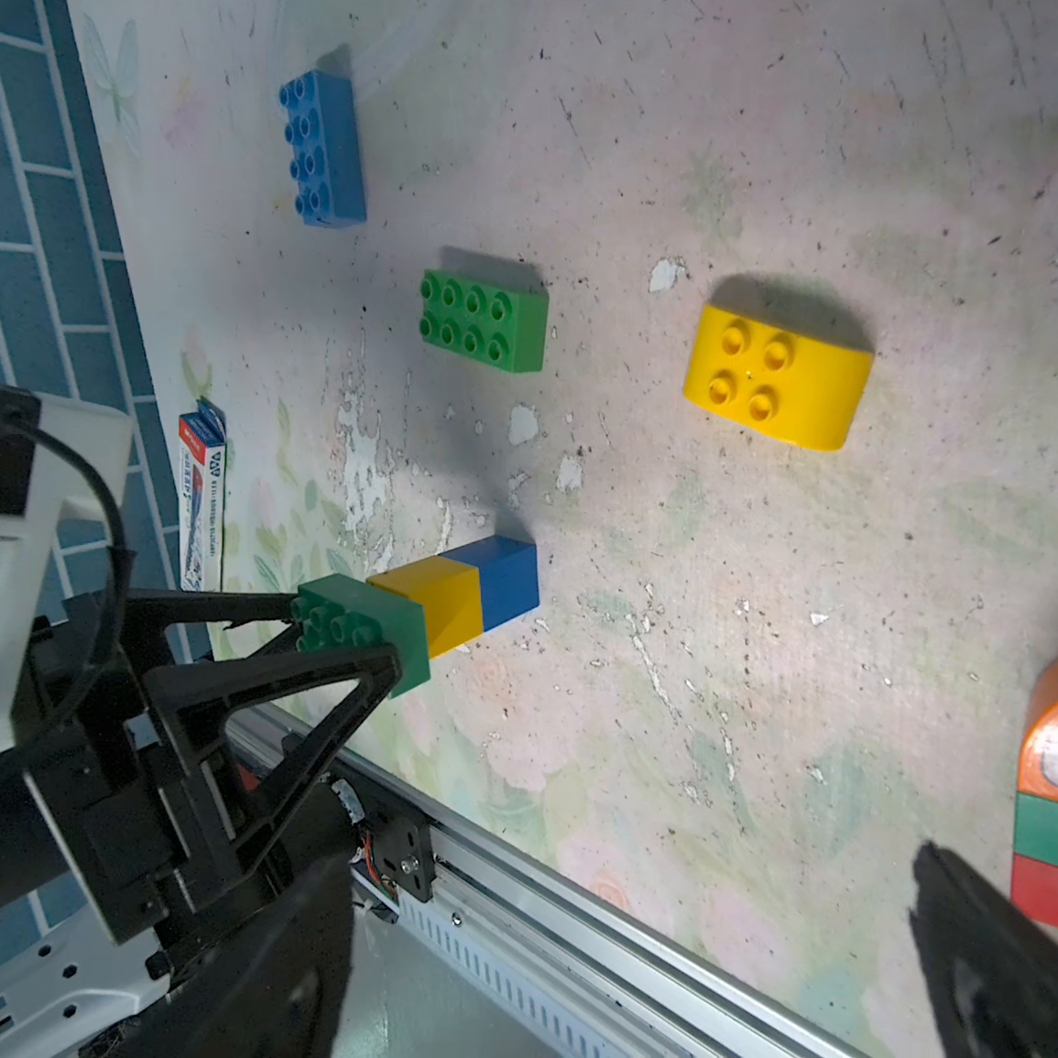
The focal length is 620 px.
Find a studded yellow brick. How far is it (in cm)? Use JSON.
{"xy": [778, 380], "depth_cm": 20.2}
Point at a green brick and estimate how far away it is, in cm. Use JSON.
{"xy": [485, 322], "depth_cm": 27.7}
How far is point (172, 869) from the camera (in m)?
0.175
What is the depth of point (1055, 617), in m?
0.186
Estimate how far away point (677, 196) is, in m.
0.231
